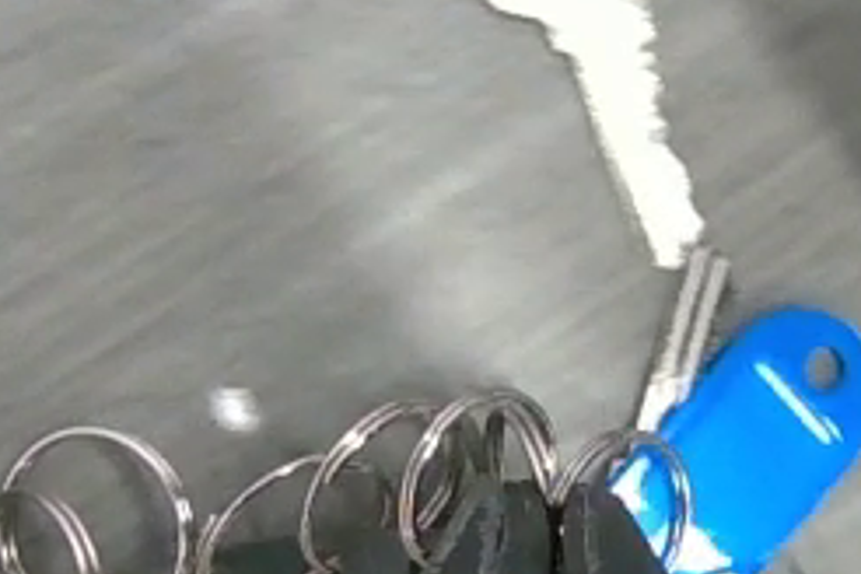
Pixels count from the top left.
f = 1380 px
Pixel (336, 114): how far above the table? about 0.0 centimeters
